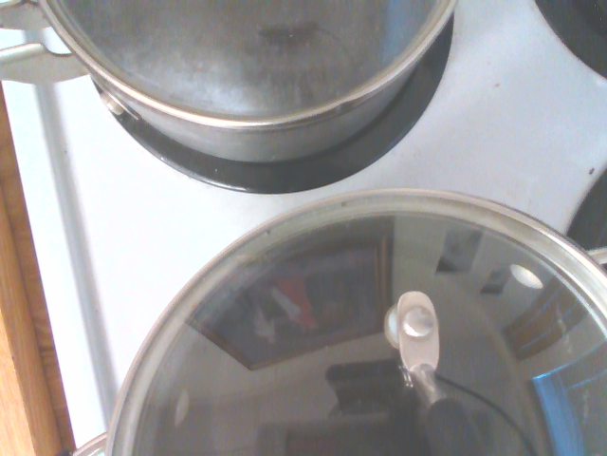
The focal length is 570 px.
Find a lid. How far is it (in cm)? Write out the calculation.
Pixel: (256, 61)
Opposite edges: (85, 60), (413, 60)
Apparent size = 413 − 85 = 328 px
Actual size ≈ 11.1 cm
Distance = focal length × actual size / apparent size = 570 × 11.1 / 328 = 19.3 cm
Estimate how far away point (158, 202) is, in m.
0.282
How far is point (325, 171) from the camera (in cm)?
28.5
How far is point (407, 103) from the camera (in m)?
0.286
